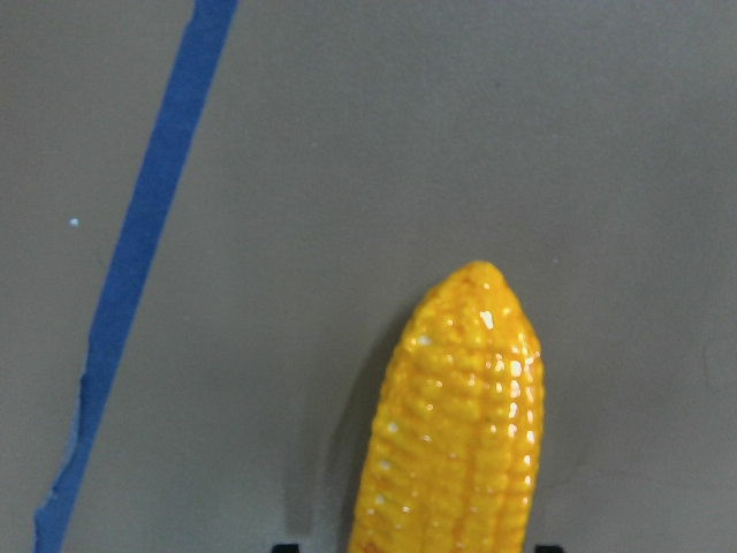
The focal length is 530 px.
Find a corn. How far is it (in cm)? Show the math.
Position in the image: (460, 415)
Edge pixels: (379, 400), (543, 432)
Size in pixels = sqrt((543 - 379)**2 + (432 - 400)**2) = 167 px
Physical size ~ 3.9 cm
Distance = focal length * physical size / size in pixels = 530 * 3.9 / 167 = 12.4 cm
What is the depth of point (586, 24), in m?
0.130
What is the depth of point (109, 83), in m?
0.132
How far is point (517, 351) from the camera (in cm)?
12.0
